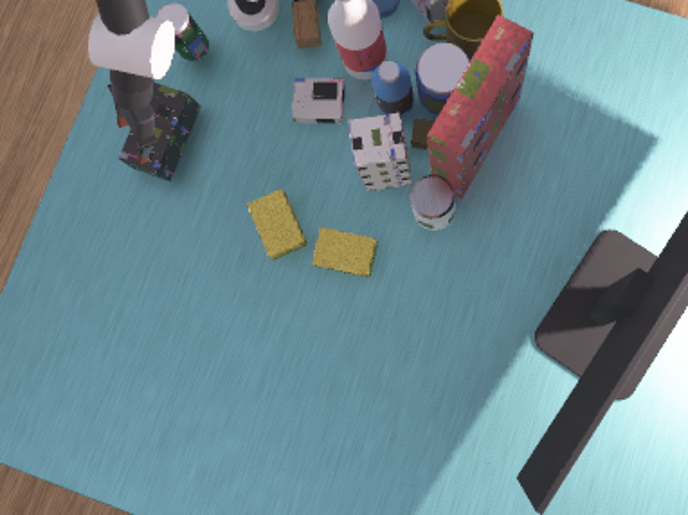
Q: For this photo, is the monitor seen at [636, 303] or the sponge seen at [344, 252] closer to the camera?
A: The monitor
Q: Give me the depth of the bottle seen at [357, 29]. Report lengths in meters.
A: 1.39 metres
Q: Where along the depth axis is the box seen at [380, 152], counting from the camera? Report lengths in meters.
A: 1.38 metres
Q: From the camera's point of view, is the spot at pixel [27, 51] or the spot at pixel [343, 344] farther away?
A: The spot at pixel [27, 51]
Q: Camera-to-spot at pixel [182, 132] range? Report lengths in meters.
A: 1.58 metres
